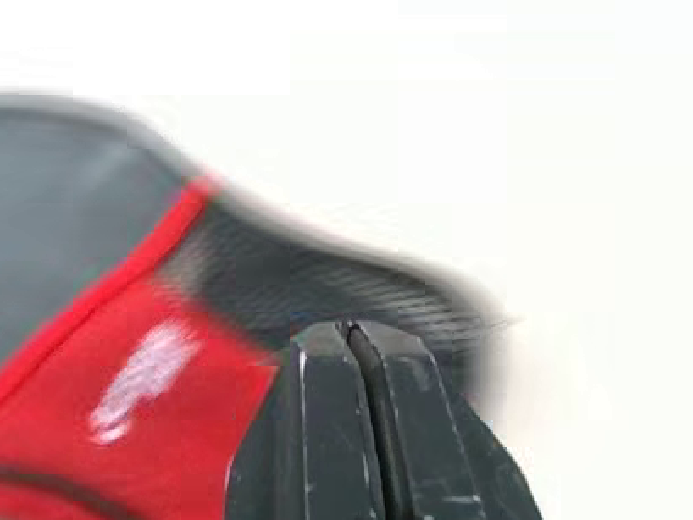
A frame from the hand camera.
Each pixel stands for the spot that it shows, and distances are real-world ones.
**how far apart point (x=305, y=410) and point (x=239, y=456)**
0.3 in.

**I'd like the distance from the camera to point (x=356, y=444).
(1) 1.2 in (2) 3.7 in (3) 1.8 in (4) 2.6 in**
(4)

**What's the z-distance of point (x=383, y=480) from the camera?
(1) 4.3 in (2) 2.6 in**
(2)

